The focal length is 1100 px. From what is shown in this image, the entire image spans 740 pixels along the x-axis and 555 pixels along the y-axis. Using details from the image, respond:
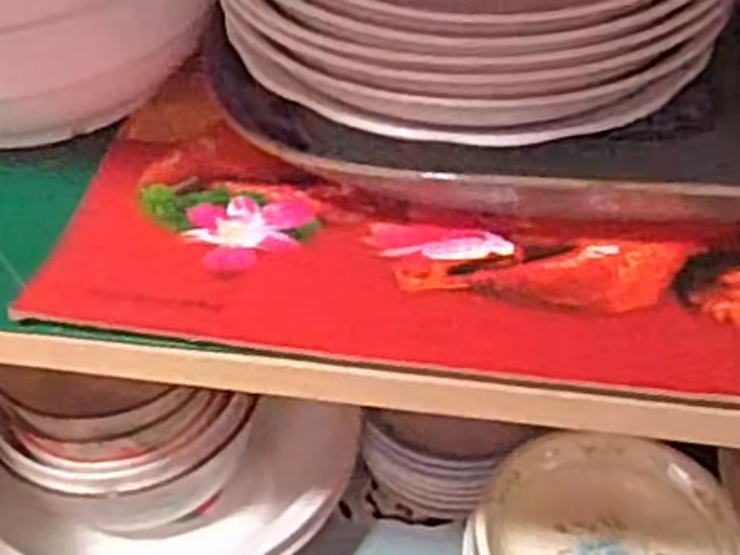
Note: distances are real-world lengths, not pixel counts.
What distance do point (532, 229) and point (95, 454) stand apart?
0.24 meters

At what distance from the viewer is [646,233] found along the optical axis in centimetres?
37.7

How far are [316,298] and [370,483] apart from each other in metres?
0.30

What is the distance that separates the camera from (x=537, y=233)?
0.38 metres

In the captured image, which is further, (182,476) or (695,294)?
(182,476)

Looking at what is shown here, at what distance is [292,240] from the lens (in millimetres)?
382

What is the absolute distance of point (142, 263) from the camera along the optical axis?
14.42 inches

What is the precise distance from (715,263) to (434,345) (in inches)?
3.94

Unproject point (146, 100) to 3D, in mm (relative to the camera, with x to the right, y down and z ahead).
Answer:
(-87, -69, 427)

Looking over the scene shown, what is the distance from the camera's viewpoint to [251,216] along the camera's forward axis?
391 mm

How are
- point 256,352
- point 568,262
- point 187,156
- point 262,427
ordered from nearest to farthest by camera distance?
point 256,352, point 568,262, point 187,156, point 262,427

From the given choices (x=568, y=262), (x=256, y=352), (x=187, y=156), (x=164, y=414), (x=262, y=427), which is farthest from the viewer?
(x=262, y=427)

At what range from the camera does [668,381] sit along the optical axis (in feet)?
1.09

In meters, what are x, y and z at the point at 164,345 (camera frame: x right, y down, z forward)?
(-0.066, 0.022, 0.347)

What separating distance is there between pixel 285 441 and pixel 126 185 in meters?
0.24

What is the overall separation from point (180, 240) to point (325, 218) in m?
0.05

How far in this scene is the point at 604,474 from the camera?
1.802 ft

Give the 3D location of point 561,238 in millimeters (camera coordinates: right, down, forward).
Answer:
(65, -13, 380)

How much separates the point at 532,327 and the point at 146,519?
0.28 metres

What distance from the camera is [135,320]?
0.35 metres

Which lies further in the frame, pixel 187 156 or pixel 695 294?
pixel 187 156

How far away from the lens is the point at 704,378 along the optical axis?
1.095 feet

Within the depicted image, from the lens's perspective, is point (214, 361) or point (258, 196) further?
point (258, 196)
